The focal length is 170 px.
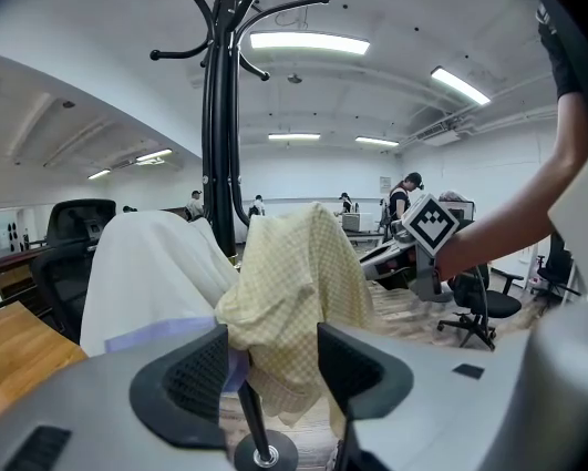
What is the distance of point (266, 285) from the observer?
139 millimetres

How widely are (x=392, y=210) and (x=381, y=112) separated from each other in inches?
110.53

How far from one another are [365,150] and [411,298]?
188.02 inches

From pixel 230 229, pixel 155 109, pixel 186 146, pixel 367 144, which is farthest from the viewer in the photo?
pixel 367 144

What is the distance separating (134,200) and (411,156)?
362.05 inches

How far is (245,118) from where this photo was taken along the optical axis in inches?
134.56

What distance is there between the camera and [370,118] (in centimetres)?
351.7

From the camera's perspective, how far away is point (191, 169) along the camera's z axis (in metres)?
4.602

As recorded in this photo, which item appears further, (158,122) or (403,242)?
(158,122)

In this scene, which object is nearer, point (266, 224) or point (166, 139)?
point (266, 224)

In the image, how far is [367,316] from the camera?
0.224m

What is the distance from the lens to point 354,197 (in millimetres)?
5197

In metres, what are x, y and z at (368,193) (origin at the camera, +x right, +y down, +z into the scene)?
(2.387, -1.358, 5.185)

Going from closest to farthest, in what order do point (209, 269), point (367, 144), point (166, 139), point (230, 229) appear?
point (209, 269) → point (230, 229) → point (166, 139) → point (367, 144)

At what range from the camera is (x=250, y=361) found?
133 millimetres

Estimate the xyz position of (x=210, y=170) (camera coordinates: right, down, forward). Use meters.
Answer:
(-0.108, -0.089, 0.199)

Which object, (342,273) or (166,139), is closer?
(342,273)

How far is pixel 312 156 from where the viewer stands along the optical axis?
4.902m

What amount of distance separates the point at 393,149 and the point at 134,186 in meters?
8.736

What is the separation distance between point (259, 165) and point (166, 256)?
17.230 ft

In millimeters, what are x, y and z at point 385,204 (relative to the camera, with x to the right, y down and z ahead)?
(1321, -453, 2283)

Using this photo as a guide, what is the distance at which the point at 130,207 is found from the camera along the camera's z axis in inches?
124.24

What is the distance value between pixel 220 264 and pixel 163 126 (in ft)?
8.163
